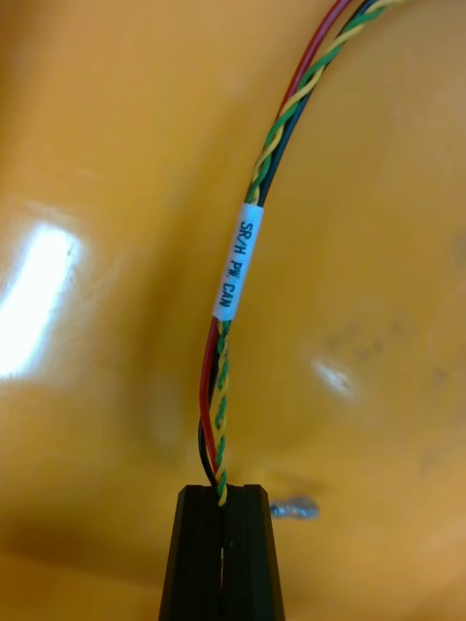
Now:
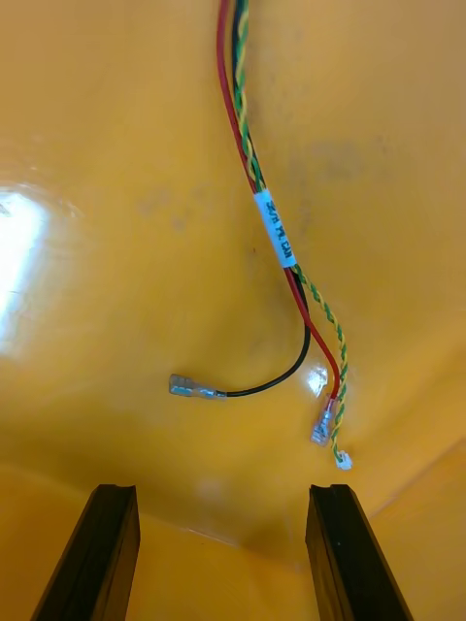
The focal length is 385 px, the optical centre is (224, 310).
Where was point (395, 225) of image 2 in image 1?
out of view
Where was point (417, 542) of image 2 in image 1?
out of view
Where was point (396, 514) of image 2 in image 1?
out of view
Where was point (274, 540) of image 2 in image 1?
out of view
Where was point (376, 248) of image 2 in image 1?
out of view
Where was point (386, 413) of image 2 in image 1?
out of view
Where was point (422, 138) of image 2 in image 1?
out of view
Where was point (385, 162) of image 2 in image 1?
out of view
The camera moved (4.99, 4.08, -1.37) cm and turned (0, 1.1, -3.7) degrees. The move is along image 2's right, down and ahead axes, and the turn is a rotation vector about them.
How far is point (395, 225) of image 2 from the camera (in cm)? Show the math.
Match in image 1: out of view, so can't triangulate
Depth: about 12.5 cm
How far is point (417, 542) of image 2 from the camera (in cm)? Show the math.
Match in image 1: out of view, so can't triangulate
Depth: about 17.0 cm
